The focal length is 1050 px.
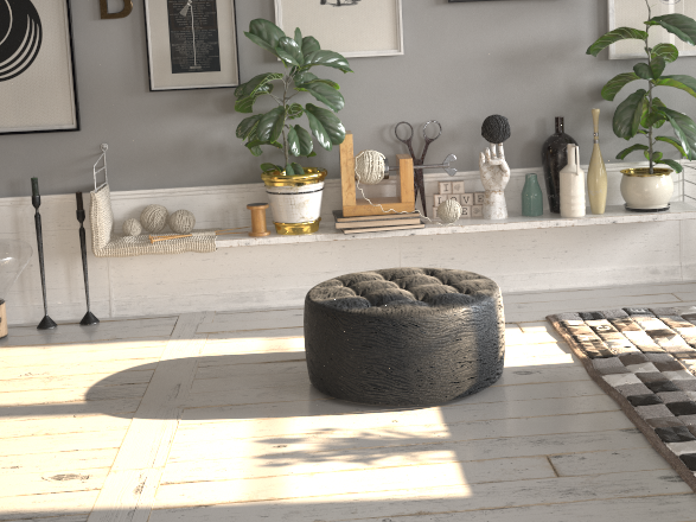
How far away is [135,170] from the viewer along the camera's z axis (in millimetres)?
4904

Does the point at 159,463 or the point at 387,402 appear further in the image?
the point at 387,402

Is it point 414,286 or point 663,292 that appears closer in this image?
point 414,286

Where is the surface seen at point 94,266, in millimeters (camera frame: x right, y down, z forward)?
(-1187, 20, 4990)

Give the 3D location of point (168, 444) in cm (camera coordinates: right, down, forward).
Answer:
(-57, 57, 342)

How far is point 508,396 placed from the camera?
3.66 metres

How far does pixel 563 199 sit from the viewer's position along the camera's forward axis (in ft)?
15.5

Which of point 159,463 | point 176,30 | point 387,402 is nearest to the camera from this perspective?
point 159,463

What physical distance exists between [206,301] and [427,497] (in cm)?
232

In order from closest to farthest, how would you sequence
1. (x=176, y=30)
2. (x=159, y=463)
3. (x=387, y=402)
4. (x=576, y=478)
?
(x=576, y=478)
(x=159, y=463)
(x=387, y=402)
(x=176, y=30)

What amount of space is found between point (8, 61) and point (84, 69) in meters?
0.33

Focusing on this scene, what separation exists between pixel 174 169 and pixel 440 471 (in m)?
2.35

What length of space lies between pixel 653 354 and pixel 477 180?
137 cm

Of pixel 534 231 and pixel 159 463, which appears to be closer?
pixel 159 463

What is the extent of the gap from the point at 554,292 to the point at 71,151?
7.74 ft

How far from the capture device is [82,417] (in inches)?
147

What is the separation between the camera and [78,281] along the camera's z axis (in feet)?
16.4

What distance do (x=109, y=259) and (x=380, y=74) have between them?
1535mm

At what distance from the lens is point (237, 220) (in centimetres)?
497

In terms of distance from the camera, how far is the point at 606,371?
378cm

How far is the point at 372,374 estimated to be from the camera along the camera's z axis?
3567 millimetres

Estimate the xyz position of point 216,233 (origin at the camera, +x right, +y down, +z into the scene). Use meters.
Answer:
(-0.60, -0.13, 4.83)

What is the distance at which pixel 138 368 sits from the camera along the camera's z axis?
422 centimetres
